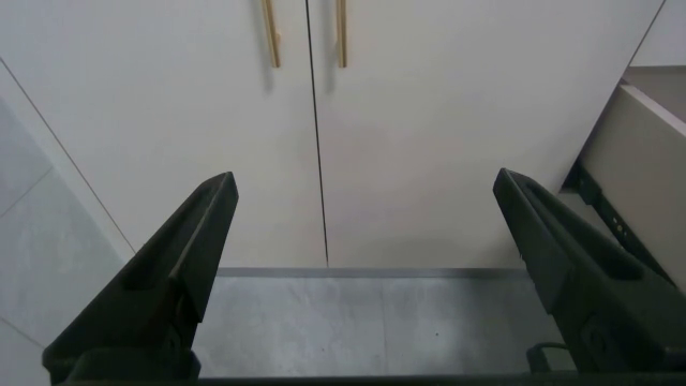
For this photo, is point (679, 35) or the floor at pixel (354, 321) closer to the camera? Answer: point (679, 35)
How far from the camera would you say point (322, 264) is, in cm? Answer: approximately 71.7 centimeters
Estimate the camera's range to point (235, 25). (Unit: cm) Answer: approximately 40.1 centimeters
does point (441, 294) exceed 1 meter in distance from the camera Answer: no
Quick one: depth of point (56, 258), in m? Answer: approximately 0.561 meters
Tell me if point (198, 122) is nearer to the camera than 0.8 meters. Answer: yes
